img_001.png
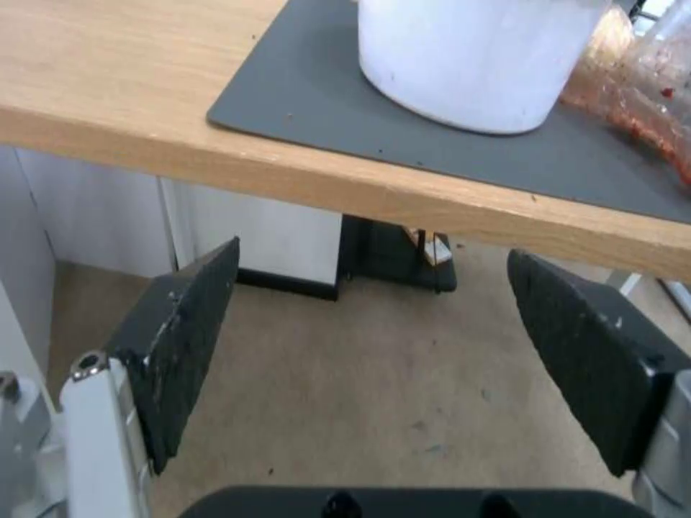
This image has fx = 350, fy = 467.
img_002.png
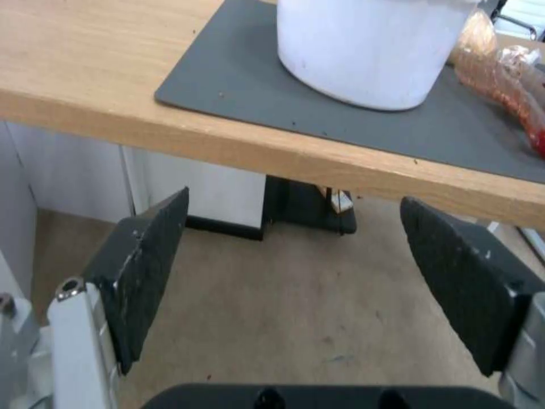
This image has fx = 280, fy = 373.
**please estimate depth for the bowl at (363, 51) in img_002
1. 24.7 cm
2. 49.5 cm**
1. 24.7 cm

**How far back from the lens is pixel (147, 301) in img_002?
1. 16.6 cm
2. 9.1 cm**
2. 9.1 cm

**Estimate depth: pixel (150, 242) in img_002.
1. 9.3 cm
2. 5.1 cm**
1. 9.3 cm

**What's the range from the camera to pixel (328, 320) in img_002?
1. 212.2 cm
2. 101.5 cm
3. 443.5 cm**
2. 101.5 cm

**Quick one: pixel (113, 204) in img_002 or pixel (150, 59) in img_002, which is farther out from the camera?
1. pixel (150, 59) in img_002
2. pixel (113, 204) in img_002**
2. pixel (113, 204) in img_002

